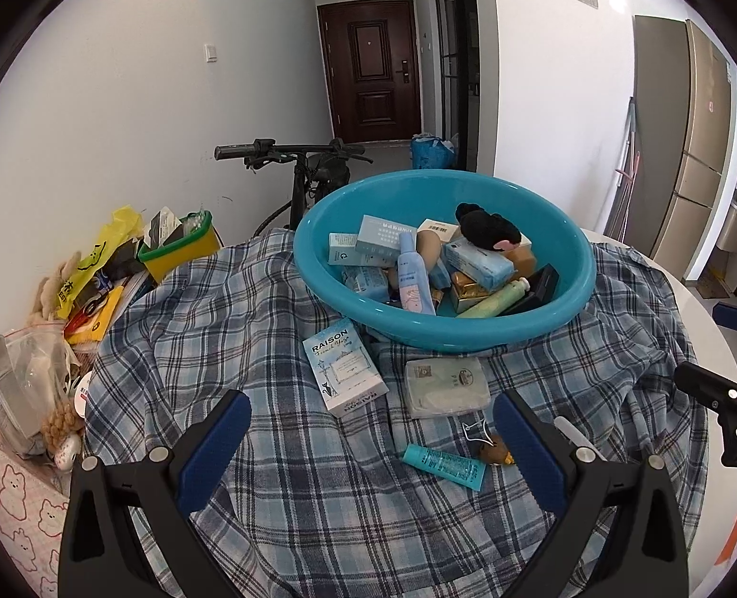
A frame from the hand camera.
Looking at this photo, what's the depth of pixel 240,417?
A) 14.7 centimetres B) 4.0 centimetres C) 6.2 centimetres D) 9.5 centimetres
D)
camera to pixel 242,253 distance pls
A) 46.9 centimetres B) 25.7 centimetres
A)
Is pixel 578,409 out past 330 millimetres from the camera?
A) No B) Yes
A)
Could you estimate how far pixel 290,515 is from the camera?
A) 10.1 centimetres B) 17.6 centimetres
B)
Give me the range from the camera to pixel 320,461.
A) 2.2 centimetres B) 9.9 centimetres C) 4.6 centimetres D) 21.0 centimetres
D)
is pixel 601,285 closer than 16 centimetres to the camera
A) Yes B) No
B)
